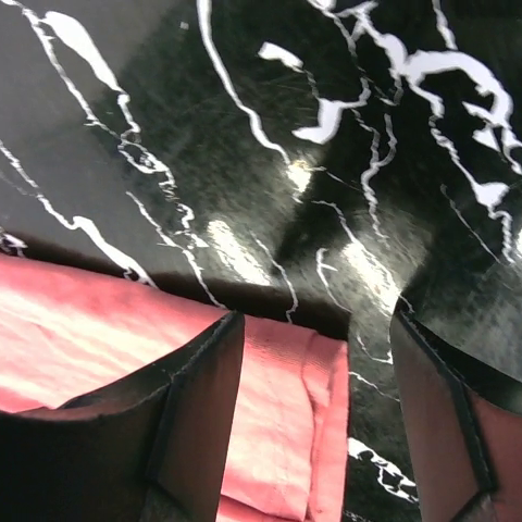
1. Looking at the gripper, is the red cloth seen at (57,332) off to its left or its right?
Left!
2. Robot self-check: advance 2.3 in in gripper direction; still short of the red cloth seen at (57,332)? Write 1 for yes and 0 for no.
0
